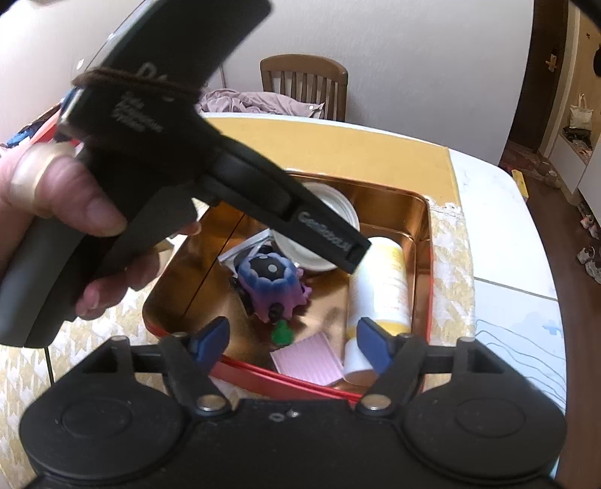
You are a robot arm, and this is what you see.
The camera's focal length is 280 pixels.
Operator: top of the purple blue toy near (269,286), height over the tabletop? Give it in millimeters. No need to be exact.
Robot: 55 mm
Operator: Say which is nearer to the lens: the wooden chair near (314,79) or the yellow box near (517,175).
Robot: the wooden chair
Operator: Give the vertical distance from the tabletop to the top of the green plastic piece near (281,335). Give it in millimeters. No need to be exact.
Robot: 22 mm
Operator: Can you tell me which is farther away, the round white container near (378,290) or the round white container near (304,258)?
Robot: the round white container near (304,258)
